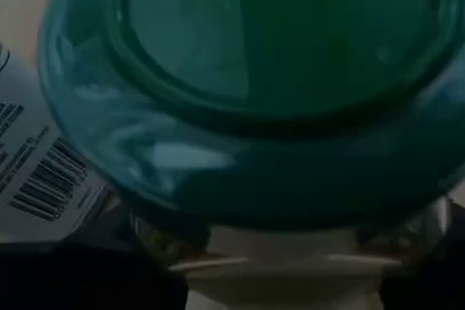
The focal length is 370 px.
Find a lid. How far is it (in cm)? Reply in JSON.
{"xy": [287, 2], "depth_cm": 6.1}
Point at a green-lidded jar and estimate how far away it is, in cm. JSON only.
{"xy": [291, 42], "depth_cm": 5.8}
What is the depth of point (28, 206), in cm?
10.7
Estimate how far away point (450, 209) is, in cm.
7.1
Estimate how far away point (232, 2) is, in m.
0.061
